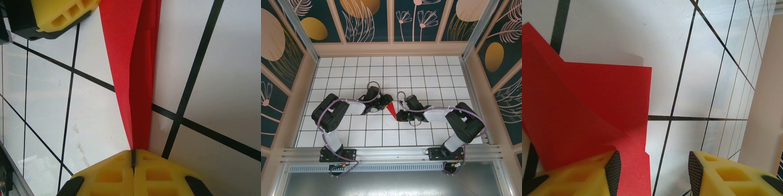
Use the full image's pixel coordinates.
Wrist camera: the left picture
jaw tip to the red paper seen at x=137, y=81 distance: 45mm
